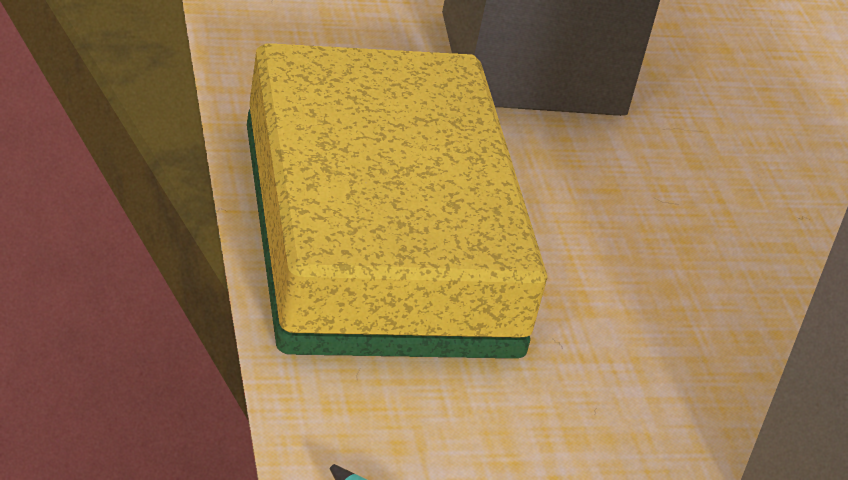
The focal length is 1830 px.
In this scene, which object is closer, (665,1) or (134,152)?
(134,152)

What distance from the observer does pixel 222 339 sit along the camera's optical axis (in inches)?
17.96

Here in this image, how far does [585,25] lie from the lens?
1.672 ft

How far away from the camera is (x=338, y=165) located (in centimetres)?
44.6

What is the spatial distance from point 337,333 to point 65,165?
1.519 metres

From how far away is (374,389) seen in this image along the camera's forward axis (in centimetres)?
42.6

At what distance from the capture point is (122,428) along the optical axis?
5.330 feet

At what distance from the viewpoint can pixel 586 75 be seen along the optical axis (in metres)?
0.521

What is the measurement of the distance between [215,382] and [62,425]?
150 mm

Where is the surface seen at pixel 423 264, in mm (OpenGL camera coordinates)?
(0, -6, -421)

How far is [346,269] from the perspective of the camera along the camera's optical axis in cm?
41.6

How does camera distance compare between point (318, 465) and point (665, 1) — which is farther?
point (665, 1)

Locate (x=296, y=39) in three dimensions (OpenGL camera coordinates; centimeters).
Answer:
(-3.7, 5.9, -53.6)

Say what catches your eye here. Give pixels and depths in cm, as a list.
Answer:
- sponge (389,206): 43.6 cm

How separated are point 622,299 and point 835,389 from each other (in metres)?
0.092

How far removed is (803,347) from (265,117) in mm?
151

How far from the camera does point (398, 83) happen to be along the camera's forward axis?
478mm

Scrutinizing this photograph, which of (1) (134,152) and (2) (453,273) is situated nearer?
(2) (453,273)
